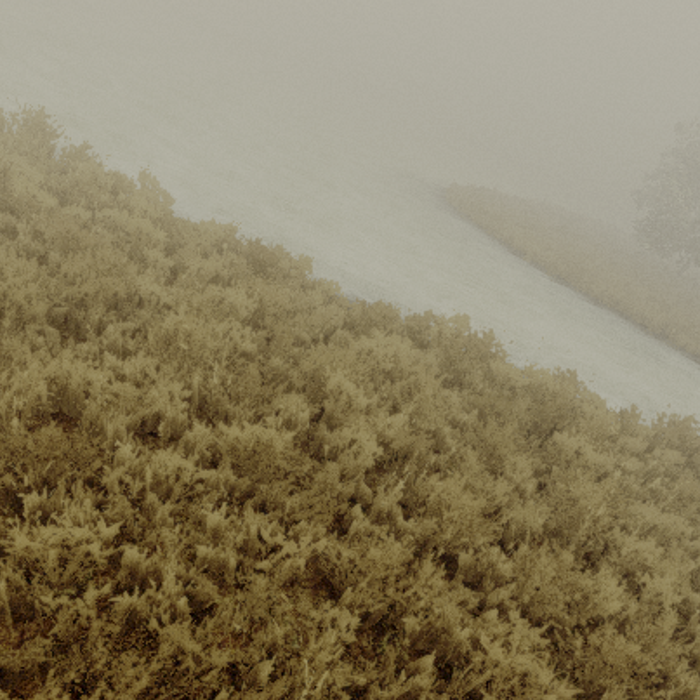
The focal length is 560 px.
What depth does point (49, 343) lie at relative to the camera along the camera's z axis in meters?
5.37

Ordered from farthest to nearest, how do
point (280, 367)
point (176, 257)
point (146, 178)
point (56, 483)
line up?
point (146, 178) > point (176, 257) > point (280, 367) > point (56, 483)

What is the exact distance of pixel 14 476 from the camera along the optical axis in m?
3.78

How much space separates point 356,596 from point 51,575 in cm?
200

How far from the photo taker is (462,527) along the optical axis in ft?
15.8

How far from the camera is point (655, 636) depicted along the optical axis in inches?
184

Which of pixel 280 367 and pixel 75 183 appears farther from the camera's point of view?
pixel 75 183

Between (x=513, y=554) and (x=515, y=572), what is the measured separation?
0.21 metres

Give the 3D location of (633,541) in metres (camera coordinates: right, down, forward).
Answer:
(2.99, 2.02, 5.69)

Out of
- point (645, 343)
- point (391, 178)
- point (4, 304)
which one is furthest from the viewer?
point (391, 178)

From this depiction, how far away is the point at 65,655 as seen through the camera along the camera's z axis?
3.17 m

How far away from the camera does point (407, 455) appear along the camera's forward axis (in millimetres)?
6221

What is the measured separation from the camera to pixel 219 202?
42.1 feet

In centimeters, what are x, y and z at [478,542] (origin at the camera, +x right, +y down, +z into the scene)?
(111, 166, 468)

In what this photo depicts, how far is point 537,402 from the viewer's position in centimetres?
818

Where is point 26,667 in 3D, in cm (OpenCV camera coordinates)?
(-168, 166, 286)

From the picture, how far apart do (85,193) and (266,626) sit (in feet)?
23.5

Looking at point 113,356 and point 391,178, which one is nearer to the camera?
point 113,356

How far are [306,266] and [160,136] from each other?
1002cm

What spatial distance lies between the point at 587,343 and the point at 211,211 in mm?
10063

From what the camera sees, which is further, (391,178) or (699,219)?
(699,219)
